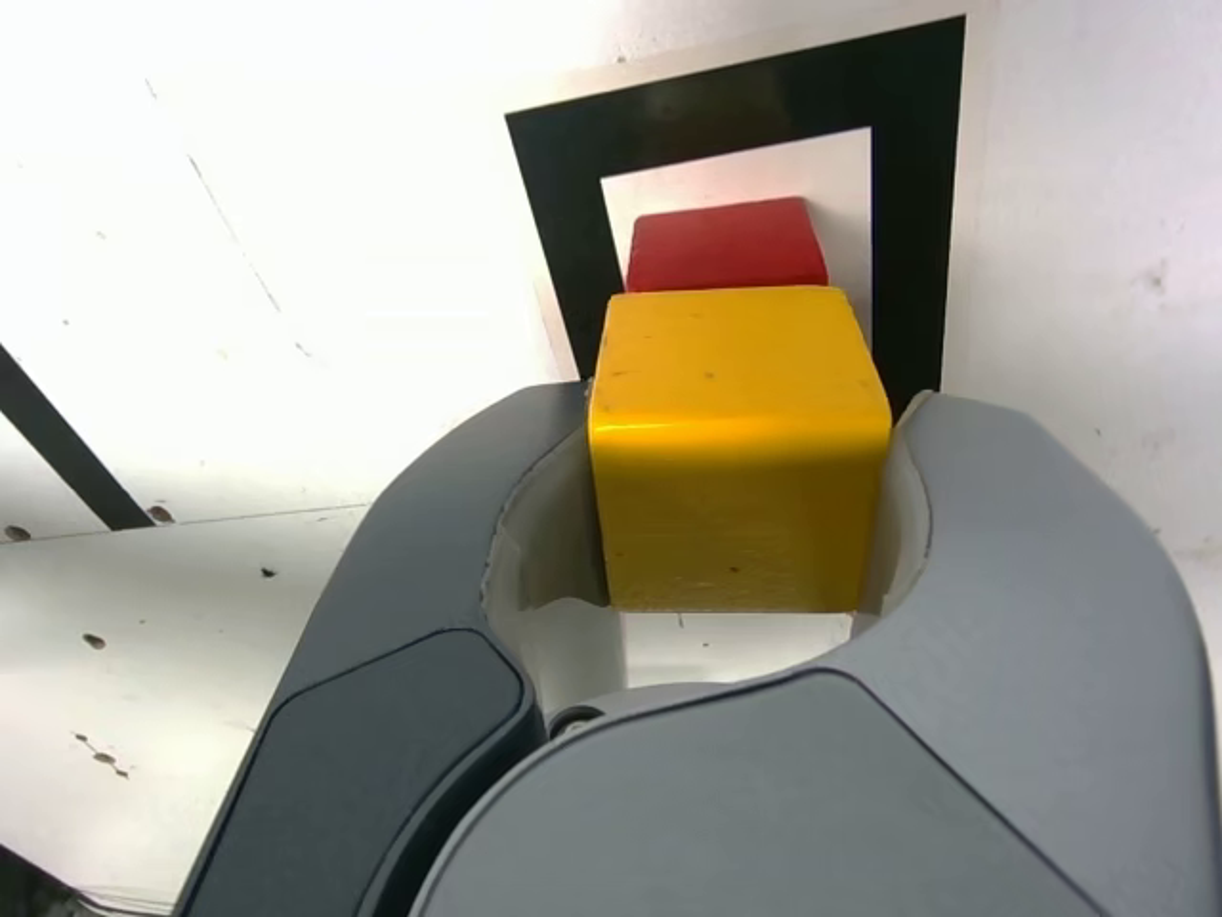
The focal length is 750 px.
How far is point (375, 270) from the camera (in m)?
0.20
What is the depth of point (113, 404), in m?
0.23
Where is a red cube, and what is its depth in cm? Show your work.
Position in the image: (728, 247)
Edges: (630, 250), (817, 239)
Apparent size = sqrt((817 - 630)**2 + (250 - 239)**2) = 187 px
Actual size ~ 3.9 cm
Distance from the camera = focal length * actual size / apparent size = 750 * 3.9 / 187 = 15.6 cm
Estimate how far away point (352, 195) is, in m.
0.18
